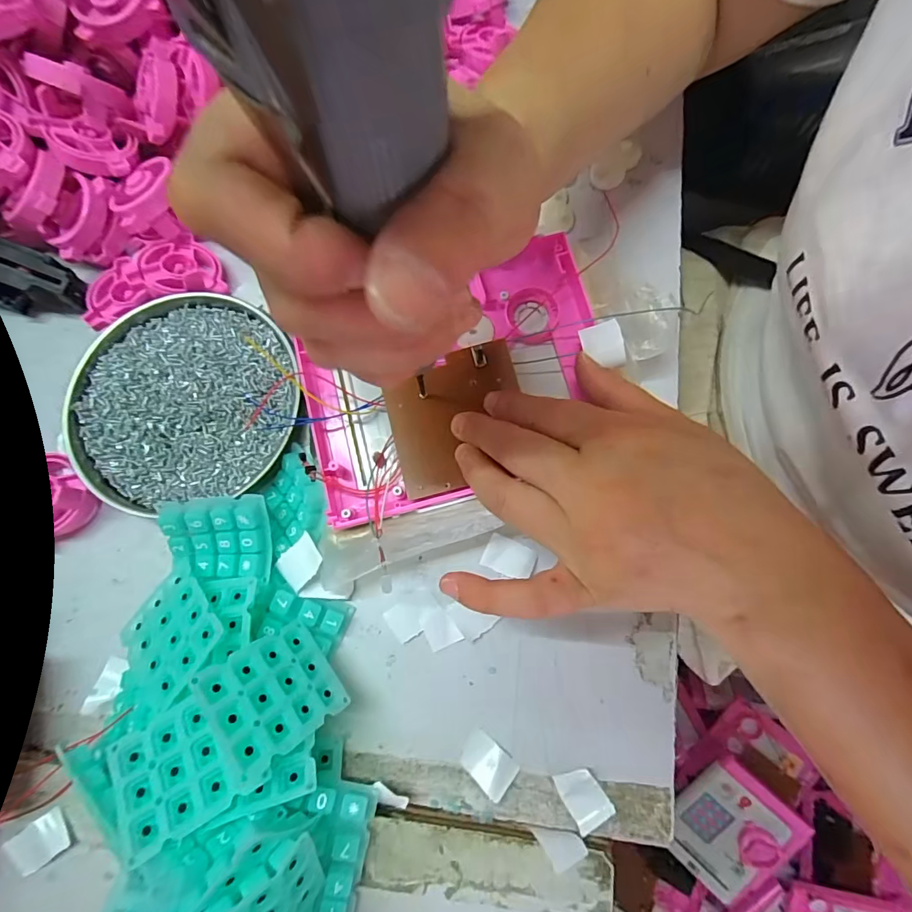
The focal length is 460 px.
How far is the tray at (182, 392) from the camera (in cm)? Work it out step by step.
Edges: (63, 405), (301, 405)
True span ≈ 14.6 cm
Span in pixels = 301 - 63 = 238 px
Distance from the camera = focal length · true span / span in pixels = 460 · 14.6 / 238 = 28.2 cm
